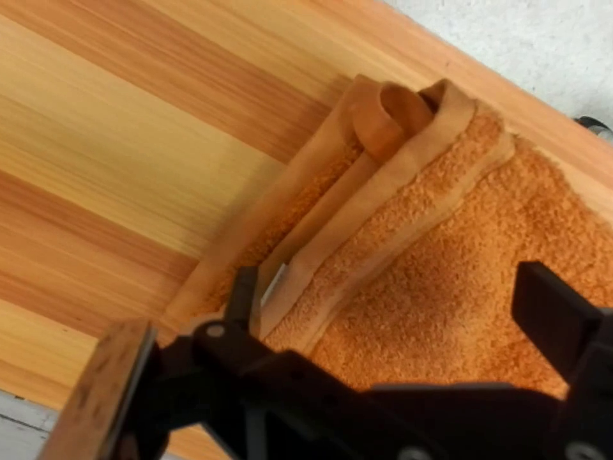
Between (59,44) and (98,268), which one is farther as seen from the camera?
(98,268)

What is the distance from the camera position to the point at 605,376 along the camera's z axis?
89mm

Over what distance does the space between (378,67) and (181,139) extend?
88 millimetres

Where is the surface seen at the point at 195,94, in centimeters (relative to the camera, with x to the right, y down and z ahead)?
(-4.6, -5.6, 19.3)

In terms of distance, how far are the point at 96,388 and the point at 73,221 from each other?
13.5 centimetres

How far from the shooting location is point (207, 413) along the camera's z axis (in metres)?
0.115

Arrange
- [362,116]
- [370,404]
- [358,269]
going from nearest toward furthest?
[370,404] → [362,116] → [358,269]

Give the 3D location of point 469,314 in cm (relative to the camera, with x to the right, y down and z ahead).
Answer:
(7.5, 3.9, 21.6)

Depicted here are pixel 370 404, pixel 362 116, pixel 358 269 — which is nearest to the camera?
pixel 370 404

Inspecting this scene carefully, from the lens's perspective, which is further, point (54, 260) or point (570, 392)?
point (54, 260)

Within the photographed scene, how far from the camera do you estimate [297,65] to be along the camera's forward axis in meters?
0.191

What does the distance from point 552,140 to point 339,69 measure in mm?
101

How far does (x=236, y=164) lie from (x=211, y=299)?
0.207ft

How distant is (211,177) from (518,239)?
5.48 inches

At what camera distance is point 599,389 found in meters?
0.085

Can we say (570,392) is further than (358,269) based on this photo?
No

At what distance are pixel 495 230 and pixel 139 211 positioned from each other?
157 mm

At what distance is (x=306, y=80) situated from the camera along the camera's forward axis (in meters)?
0.193

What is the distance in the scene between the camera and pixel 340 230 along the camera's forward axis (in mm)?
195

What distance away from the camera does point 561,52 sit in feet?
2.544

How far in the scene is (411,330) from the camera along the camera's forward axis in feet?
0.707

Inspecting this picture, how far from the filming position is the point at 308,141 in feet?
0.646

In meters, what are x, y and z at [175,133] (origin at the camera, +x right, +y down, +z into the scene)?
(-0.055, -0.041, 0.198)
